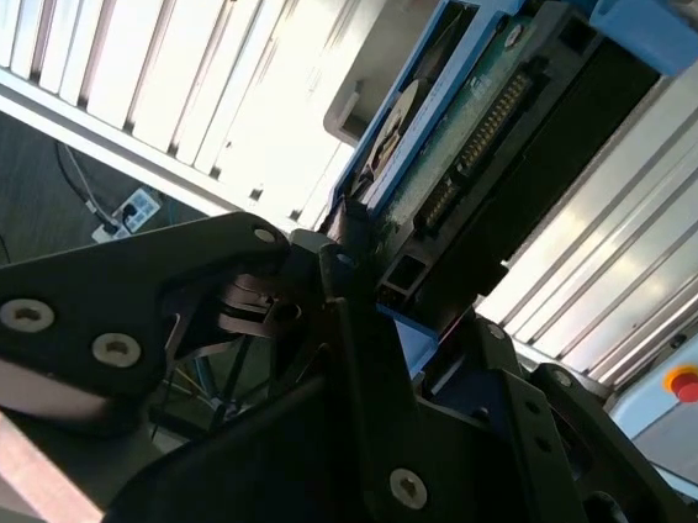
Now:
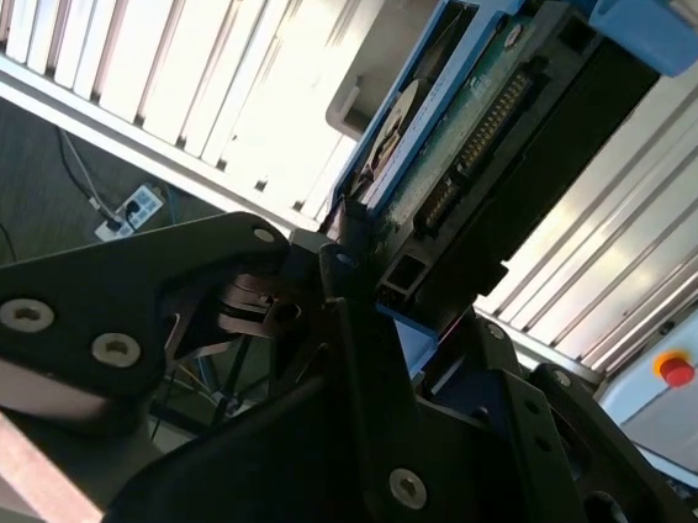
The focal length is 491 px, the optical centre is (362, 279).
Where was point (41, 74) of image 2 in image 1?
[25, 79]
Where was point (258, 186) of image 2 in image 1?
[253, 195]
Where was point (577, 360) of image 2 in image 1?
[584, 373]
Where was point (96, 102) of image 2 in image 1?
[84, 108]
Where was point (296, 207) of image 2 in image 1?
[293, 217]
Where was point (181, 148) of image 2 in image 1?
[173, 156]
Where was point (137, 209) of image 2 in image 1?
[134, 212]
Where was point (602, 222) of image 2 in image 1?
[612, 231]
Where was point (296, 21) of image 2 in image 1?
[293, 22]
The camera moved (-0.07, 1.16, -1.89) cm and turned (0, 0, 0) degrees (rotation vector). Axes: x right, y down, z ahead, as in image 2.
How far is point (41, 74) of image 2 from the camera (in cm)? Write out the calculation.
Match in image 1: (25, 79)
Lens distortion: small
Corrected for the turn = (25, 79) rotated by (0, 0, 0) degrees = (25, 79)
Disparity in x = 25 - 41 = -16 px
Pixels from centre = 25 - 362 = -337 px
Depth = (focal length * move right - pixels from centre * move ahead) / disparity = (491 * (-0.07) - (-337) * (-1.89)) / (-16) = (-34.37 - 636.93) / (-16) = -671.3 / (-16) = 42.0 cm
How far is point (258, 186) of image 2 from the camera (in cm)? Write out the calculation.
Match in image 1: (253, 195)
Lens distortion: small
Corrected for the turn = (253, 195) rotated by (0, 0, 0) degrees = (253, 195)
Disparity in y = 195 - 186 = 9 px, too small to triangulate
Depth ~ 46.8 cm
